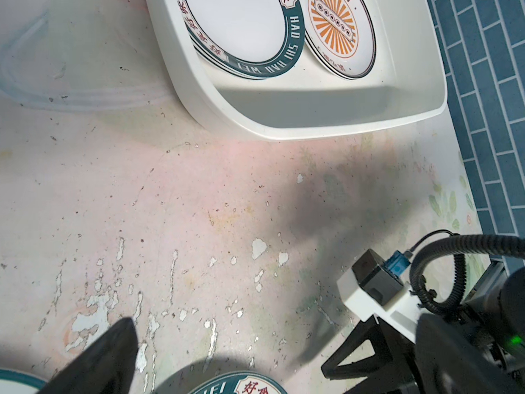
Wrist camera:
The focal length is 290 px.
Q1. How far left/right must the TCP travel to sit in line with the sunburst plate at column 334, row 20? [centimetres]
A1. Right: 8.7 cm

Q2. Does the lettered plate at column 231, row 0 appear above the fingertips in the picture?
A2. Yes

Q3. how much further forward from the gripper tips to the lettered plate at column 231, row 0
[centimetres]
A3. Approx. 29.5 cm

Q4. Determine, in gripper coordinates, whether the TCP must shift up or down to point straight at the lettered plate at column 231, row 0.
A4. Up

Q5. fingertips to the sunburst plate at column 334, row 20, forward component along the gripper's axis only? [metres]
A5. Approx. 0.415 m

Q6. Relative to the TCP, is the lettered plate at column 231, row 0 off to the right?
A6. No

